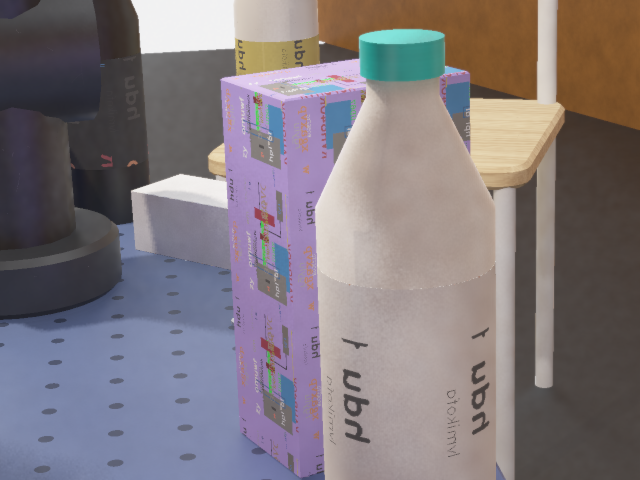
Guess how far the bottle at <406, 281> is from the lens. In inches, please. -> I'd say 20.5 in.
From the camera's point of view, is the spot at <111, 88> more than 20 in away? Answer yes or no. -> Yes.
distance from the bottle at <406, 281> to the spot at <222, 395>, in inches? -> Just about 9.8 in.
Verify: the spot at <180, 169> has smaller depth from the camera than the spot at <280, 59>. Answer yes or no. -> No.
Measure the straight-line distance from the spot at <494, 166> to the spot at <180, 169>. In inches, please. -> They're about 77.8 in apart.
